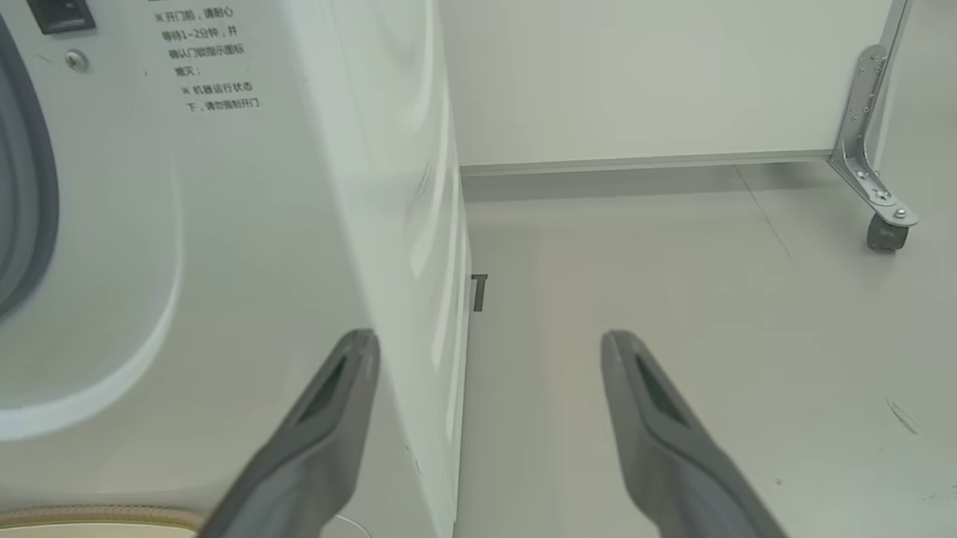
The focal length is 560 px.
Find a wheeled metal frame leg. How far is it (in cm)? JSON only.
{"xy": [892, 222], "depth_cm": 72.2}
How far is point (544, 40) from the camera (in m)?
0.762
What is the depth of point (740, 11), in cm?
72.4
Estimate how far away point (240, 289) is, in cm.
27.7
